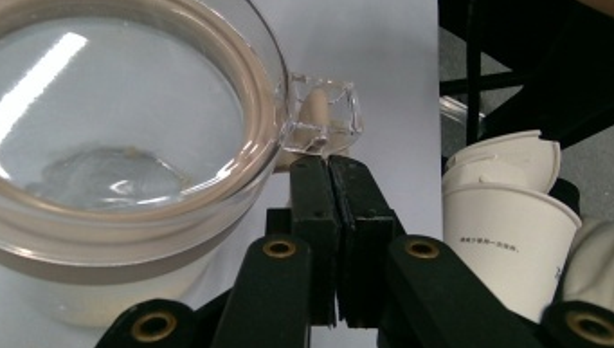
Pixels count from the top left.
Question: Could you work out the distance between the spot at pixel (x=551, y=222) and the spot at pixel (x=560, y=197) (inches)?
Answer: 3.7 inches

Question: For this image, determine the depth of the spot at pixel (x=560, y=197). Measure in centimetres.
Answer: 31.6 centimetres

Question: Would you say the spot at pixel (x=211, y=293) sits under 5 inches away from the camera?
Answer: no

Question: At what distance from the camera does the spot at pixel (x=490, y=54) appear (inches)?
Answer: 53.6 inches

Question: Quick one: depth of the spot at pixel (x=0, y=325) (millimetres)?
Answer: 129 millimetres

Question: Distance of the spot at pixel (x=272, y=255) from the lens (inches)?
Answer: 2.8 inches

